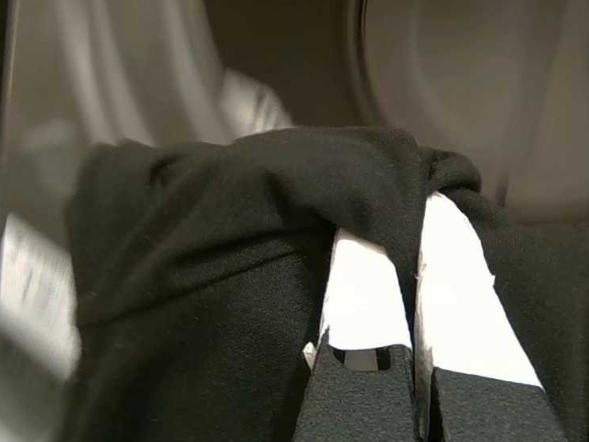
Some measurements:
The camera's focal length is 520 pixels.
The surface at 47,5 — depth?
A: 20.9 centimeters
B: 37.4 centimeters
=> B
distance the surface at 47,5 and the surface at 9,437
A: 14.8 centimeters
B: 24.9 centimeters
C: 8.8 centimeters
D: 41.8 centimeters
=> D
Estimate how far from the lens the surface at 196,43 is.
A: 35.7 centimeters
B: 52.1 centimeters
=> A
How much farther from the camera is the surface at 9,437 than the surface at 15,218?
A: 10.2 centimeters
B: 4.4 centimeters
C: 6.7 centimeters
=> A
